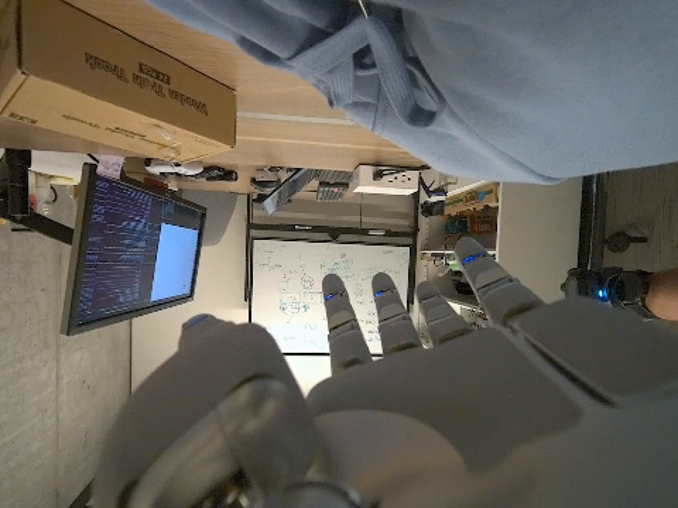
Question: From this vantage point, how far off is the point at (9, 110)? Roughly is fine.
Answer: 0.31 meters

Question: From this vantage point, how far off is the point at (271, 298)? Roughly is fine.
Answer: 2.19 meters

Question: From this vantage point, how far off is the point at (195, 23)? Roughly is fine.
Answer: 0.25 meters

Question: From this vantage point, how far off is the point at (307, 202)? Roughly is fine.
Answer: 2.26 meters

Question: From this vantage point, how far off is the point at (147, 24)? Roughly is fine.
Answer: 0.29 meters

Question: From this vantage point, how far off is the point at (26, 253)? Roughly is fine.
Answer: 1.32 meters

